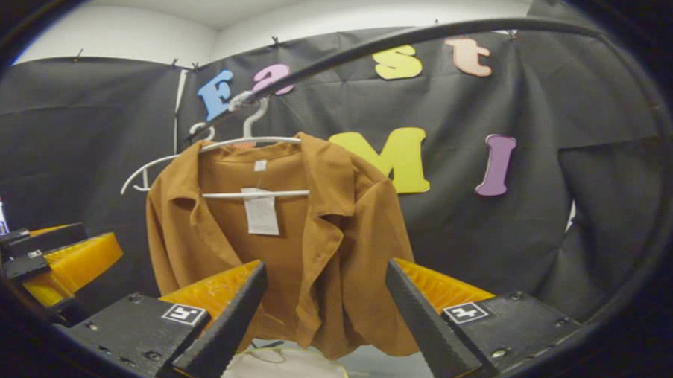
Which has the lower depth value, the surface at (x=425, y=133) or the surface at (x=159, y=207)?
The surface at (x=159, y=207).

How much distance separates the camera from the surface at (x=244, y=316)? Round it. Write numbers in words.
Nine centimetres.

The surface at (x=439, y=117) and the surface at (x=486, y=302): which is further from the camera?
The surface at (x=439, y=117).

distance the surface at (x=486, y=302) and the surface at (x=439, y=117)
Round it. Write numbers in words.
Seventy-nine centimetres.

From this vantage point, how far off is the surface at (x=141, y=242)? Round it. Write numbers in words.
Seventy-four centimetres.

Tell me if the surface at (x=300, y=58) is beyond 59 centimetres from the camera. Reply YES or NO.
YES.

